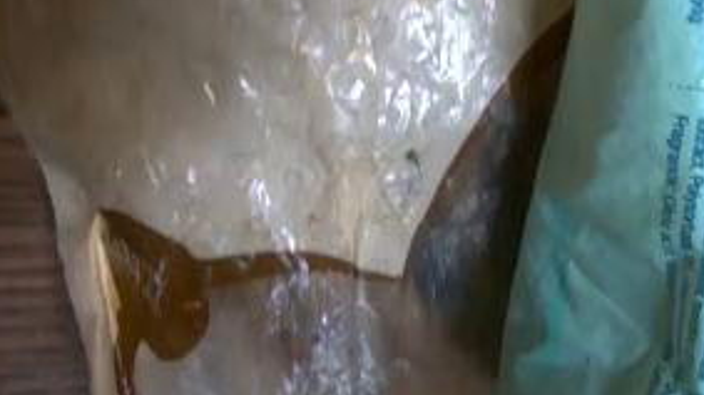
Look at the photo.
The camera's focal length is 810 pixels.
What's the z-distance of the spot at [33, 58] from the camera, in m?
About 0.127m.
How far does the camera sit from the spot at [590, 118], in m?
About 0.095m.
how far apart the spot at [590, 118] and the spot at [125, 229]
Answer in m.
About 0.075m.
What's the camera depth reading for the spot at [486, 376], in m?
About 0.140m.
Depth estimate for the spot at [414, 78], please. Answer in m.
About 0.119m.
